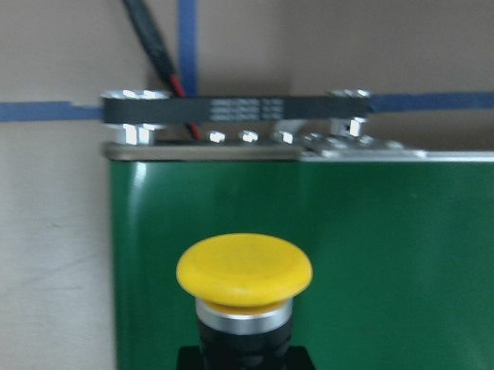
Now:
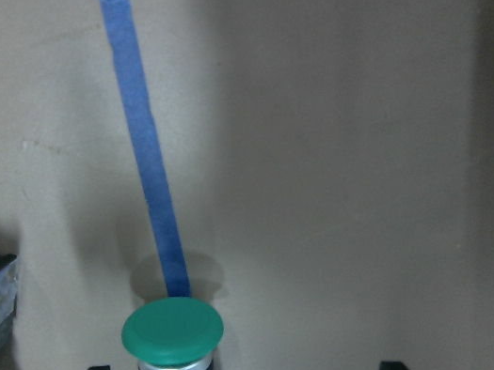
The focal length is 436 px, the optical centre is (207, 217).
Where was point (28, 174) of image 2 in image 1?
out of view
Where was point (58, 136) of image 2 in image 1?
out of view
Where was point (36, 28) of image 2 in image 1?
out of view
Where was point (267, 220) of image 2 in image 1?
out of view
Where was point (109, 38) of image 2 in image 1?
out of view
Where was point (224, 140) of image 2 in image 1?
out of view
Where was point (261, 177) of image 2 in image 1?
out of view
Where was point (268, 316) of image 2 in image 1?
out of view
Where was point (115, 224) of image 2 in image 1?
out of view
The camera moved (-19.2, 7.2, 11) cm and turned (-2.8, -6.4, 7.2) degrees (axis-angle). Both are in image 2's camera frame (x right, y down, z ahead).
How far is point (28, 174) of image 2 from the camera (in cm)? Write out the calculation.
Match in image 1: out of view, so can't triangulate
Depth by eye ≈ 16.7 cm
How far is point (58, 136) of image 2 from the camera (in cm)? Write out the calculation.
Match in image 1: out of view, so can't triangulate
Depth by eye ≈ 16.3 cm
